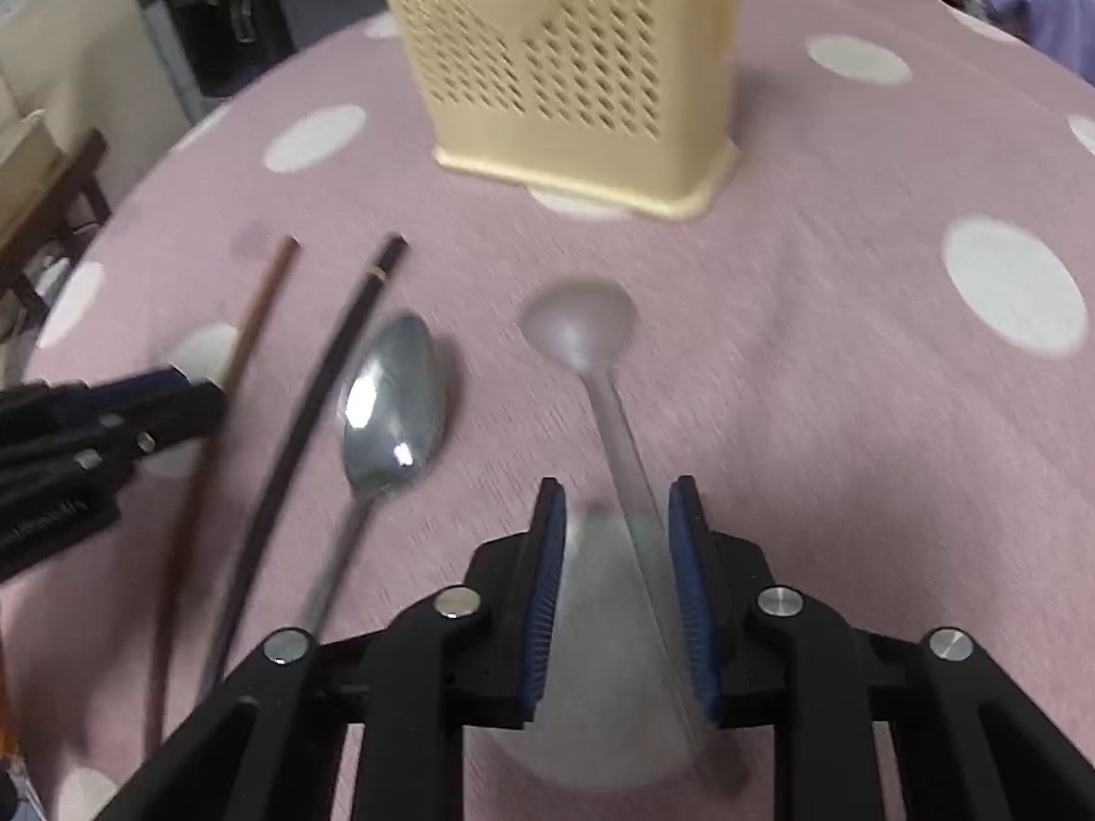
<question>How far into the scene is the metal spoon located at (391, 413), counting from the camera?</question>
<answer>15.4 cm.</answer>
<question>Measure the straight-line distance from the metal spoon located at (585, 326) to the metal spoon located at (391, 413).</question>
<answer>6.8 cm.</answer>
